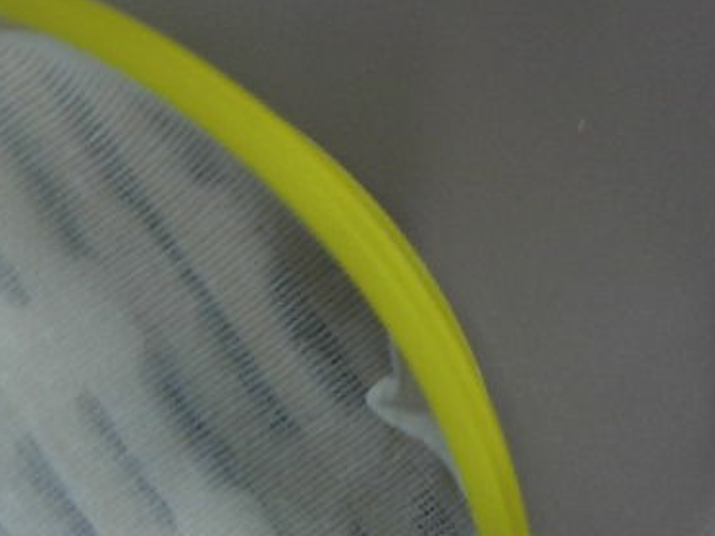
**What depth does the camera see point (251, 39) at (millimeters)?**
Approximately 196 millimeters

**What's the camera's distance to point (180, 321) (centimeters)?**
Approximately 16.6 centimeters

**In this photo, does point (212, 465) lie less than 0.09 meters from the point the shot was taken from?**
No

